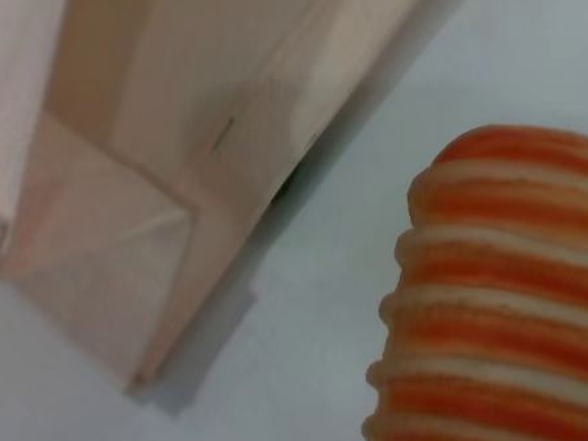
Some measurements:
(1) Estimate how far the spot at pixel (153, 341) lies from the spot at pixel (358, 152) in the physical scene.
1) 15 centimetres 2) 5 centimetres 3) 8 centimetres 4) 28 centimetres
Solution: 3)
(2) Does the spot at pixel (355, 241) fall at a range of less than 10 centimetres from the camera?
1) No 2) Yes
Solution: 1)
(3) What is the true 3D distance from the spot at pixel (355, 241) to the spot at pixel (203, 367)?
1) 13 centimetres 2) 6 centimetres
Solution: 2)
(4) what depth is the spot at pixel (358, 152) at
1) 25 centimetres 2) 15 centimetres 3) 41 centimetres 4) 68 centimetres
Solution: 1)
